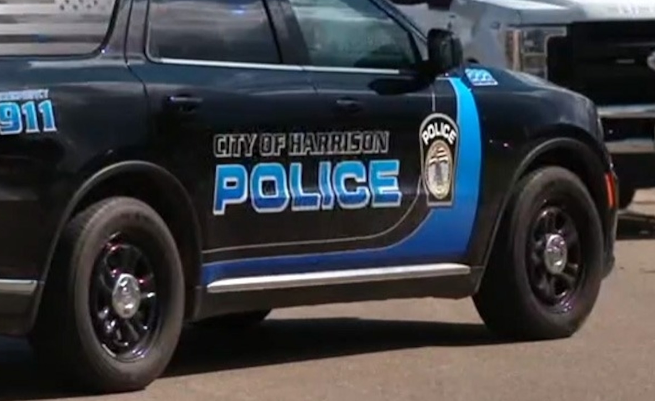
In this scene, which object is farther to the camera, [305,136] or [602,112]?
[602,112]

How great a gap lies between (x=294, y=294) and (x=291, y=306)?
7cm

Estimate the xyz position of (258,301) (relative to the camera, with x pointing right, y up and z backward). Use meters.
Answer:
(-0.28, -0.41, -9.99)

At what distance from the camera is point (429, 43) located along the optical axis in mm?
10633

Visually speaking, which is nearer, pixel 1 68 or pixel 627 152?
pixel 1 68

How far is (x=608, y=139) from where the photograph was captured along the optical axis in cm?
1554

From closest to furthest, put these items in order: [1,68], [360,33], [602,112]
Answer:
[1,68] < [360,33] < [602,112]

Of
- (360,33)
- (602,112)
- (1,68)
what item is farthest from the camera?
(602,112)

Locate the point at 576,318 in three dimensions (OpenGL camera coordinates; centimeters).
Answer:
(115, -54, -1125)

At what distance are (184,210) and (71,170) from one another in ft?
2.26

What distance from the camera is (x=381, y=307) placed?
1271cm

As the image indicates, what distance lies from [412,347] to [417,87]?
1.23 meters

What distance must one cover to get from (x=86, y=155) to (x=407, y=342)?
263 cm

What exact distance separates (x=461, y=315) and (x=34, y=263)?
3764 mm

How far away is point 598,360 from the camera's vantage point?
34.8ft

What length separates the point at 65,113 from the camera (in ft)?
29.7

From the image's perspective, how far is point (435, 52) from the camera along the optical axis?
10.6 metres

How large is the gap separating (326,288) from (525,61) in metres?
5.57

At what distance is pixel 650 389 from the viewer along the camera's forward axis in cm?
978

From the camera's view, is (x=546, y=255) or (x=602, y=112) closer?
(x=546, y=255)

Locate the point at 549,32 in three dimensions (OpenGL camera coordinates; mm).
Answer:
(1411, 1069, -15519)

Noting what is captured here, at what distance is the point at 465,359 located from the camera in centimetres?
1062

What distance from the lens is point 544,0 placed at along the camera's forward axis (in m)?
15.8
